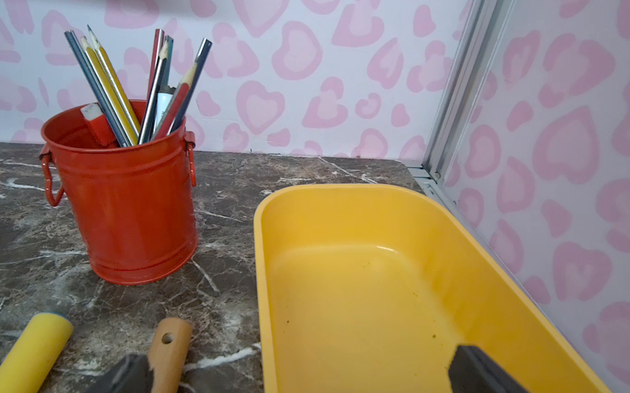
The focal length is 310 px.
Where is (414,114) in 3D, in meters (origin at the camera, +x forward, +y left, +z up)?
(0.501, -0.156, 0.121)

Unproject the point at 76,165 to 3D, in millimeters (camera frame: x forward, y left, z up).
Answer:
(187, 154, 19)

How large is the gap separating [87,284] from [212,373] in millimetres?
131

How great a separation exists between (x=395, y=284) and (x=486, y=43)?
1.125 ft

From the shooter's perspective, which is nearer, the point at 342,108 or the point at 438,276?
the point at 438,276

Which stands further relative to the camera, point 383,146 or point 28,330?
point 383,146

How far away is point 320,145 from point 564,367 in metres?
0.390

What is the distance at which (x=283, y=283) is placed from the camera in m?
0.266

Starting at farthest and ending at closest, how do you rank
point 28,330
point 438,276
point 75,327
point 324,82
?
point 324,82 > point 438,276 > point 75,327 > point 28,330

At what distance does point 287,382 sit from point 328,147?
1.189ft

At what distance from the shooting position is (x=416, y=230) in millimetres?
292

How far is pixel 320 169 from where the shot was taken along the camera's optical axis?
441mm

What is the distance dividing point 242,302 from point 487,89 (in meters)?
0.424

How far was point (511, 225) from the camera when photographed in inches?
15.90

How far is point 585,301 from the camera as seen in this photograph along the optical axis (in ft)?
1.039

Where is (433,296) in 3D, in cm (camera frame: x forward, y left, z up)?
(27.2, -10.0, -8.0)

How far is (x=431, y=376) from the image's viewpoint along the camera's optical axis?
221 mm

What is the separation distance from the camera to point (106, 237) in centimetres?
21.9

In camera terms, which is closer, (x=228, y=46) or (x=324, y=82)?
(x=228, y=46)

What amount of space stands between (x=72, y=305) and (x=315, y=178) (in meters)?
0.286

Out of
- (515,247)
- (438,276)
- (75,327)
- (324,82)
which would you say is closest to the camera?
(75,327)

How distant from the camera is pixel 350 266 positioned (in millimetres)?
293

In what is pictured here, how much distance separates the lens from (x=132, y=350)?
0.666ft
